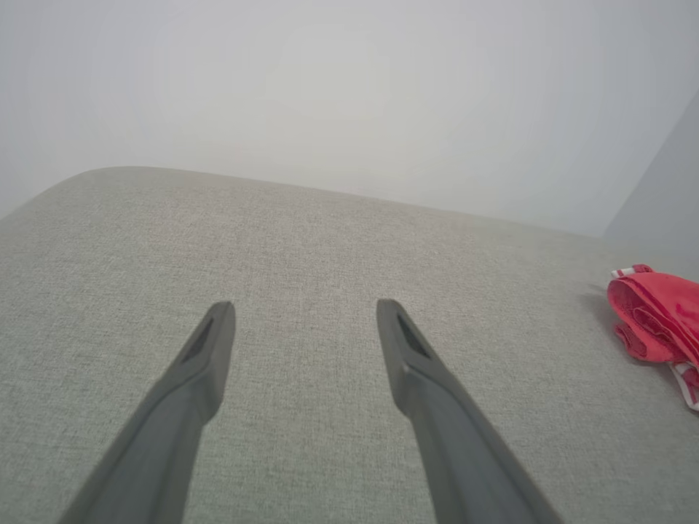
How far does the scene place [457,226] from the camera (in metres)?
0.465

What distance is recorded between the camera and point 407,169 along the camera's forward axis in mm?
707

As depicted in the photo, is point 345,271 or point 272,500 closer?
point 272,500

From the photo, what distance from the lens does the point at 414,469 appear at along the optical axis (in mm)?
207

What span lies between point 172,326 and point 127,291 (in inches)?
2.19

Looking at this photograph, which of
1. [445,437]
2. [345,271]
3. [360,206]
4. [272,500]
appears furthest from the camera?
[360,206]

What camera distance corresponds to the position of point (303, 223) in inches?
15.41

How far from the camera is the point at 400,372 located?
8.1cm

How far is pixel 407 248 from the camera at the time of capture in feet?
1.252

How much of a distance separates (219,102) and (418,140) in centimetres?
37.2

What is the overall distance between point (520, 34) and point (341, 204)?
0.436m

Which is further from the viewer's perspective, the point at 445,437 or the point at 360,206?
the point at 360,206

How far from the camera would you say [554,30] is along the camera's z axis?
590 mm

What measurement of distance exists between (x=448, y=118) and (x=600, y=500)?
0.597 m

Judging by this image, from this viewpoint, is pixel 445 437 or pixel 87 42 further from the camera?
pixel 87 42

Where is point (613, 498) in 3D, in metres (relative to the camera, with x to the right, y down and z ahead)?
(0.155, 0.140, 0.221)

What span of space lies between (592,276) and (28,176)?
97.7 centimetres

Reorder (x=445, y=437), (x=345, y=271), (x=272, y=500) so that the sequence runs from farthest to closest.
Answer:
(x=345, y=271), (x=272, y=500), (x=445, y=437)

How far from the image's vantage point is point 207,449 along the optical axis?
0.187 metres

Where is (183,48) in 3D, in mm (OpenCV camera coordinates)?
(-277, -361, 554)

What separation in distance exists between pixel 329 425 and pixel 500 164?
0.654 m

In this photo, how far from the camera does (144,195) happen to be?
15.54 inches

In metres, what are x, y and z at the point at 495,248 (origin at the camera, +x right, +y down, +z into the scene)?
(0.166, -0.017, 0.427)
